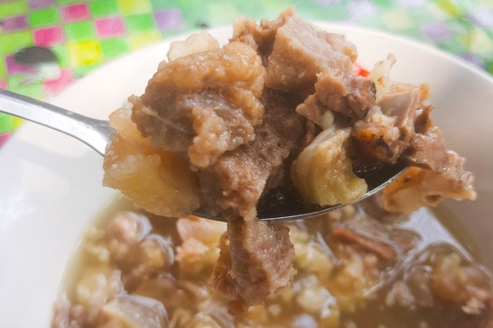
(1) Say the depth of the chunk of beef at 203,103. Report lengths in cm.
Solution: 16.1 cm
(2) What's the actual width across the chunk of beef at 203,103 (cm)?
Solution: 2.9 cm
